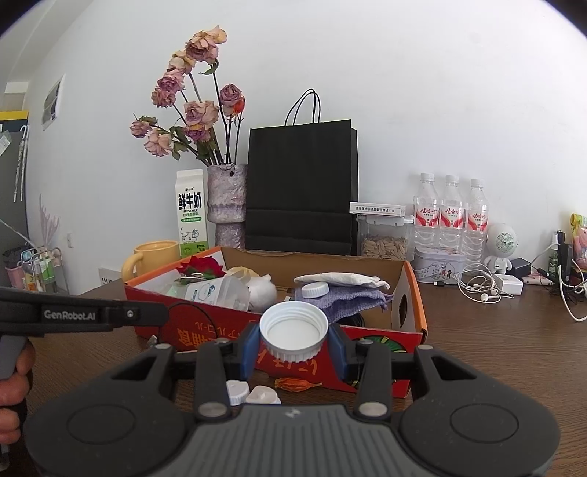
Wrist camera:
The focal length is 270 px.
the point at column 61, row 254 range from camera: 51 inches
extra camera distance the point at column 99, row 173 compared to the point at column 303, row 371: 29 inches
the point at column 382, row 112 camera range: 22 inches
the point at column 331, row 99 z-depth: 24 inches
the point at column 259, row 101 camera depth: 26 inches
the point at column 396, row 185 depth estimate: 24 inches
